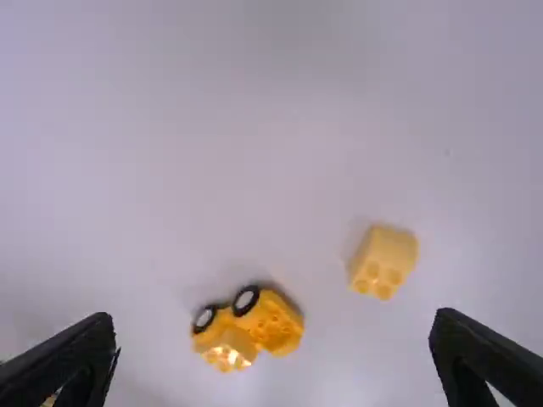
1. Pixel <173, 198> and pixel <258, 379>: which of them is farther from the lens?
pixel <258, 379>
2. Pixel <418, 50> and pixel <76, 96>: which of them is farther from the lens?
pixel <76, 96>
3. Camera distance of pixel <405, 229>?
9.0 in
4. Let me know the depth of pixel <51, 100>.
8.2 in
